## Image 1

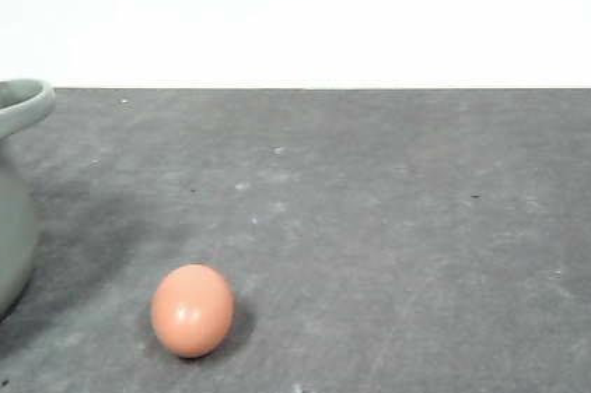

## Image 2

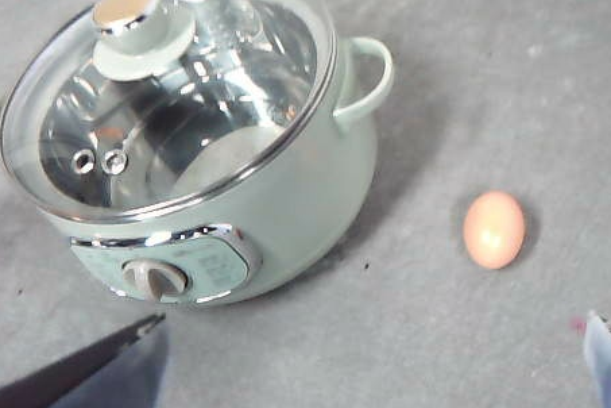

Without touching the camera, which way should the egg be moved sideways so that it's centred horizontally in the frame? Left.
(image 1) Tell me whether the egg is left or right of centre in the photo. Left.
